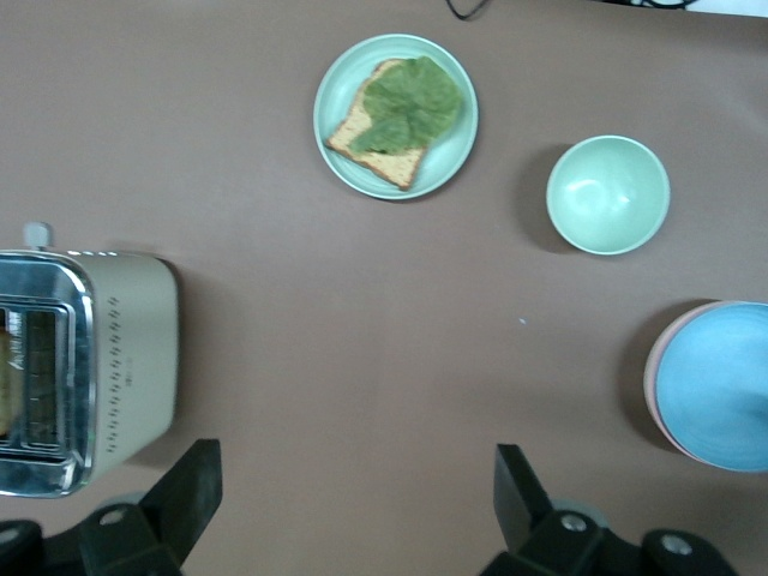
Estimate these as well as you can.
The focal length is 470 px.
Q: Width across the blue plate at x=447, y=155, please. Use a full sentence.
A: The real-world width of the blue plate at x=447, y=155 is close to 19.8 centimetres.
Q: Estimate the distance between the camera and the blue plate at x=447, y=155. Use a full sentence.
A: From the viewpoint of this photo, the blue plate at x=447, y=155 is 58.0 centimetres away.
